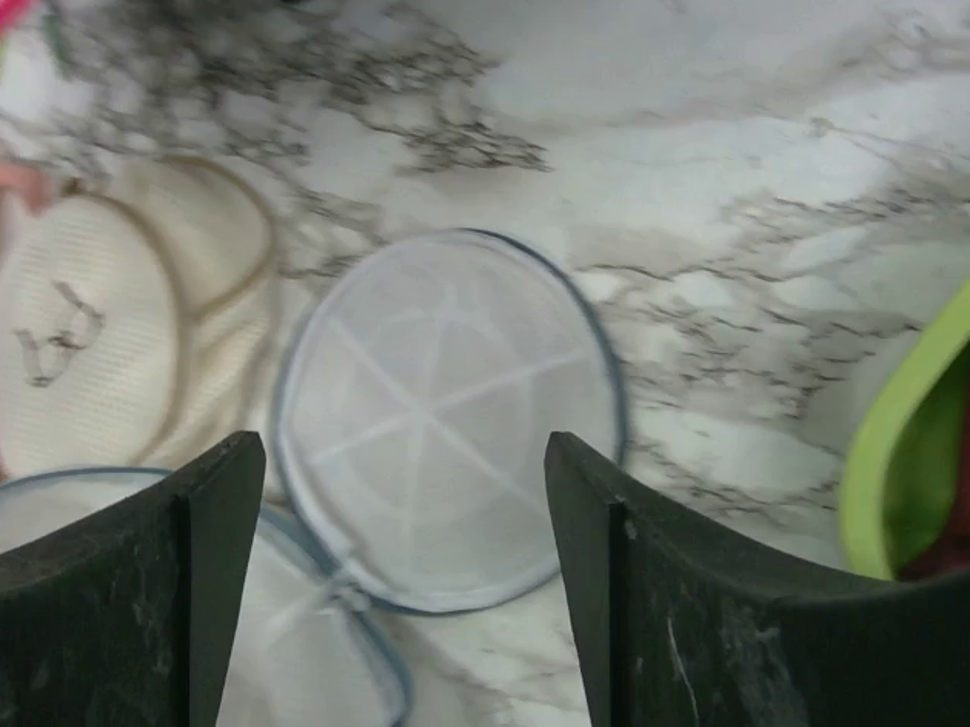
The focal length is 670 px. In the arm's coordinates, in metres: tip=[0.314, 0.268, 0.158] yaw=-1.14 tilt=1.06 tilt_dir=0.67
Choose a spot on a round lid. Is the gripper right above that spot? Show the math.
Round lid: pixel (451, 364)
Spot straight below the gripper: (546, 446)
Offset right in the image ≈ -0.040 m
Offset up in the image ≈ 0.037 m
Image right, in the arm's axes = (cos(yaw), sin(yaw)) = (cos(-1.14), sin(-1.14)) = (0.418, -0.909)
Image up, in the arm's axes = (-sin(yaw), cos(yaw)) = (0.909, 0.418)
Move = offset right × image right + offset up × image up = -0.040 × (0.418, -0.909) + 0.037 × (0.909, 0.418) = (0.017, 0.052) m
Goal = tip + move = (0.314, 0.268) + (0.017, 0.052) = (0.331, 0.320) m
Distance to move = √(0.017² + 0.052²) = 0.055 m
Lined up (within 0.02 m)? 0.055 ≥ 0.02, so no
